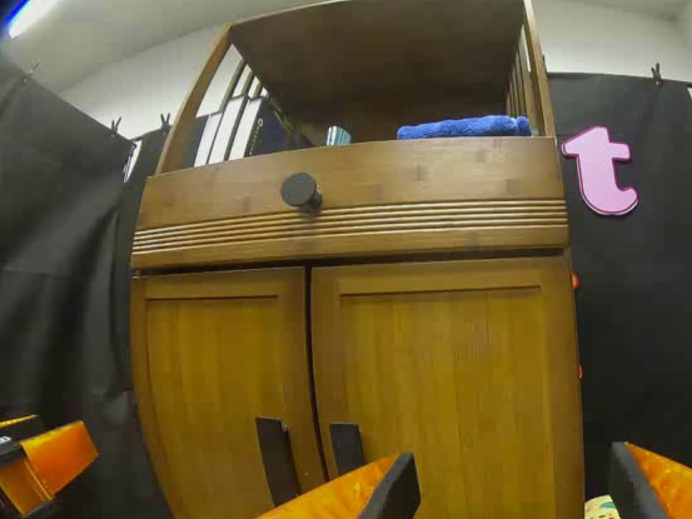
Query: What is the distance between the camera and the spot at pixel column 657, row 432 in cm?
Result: 70.4 cm from the camera.
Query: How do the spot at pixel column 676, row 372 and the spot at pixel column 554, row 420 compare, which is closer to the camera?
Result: It's the spot at pixel column 554, row 420.
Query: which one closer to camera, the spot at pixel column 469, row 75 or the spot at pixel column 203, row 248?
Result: It looks like the spot at pixel column 203, row 248 is nearer.
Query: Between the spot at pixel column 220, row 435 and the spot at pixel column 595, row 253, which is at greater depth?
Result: The spot at pixel column 595, row 253 sits farther back.
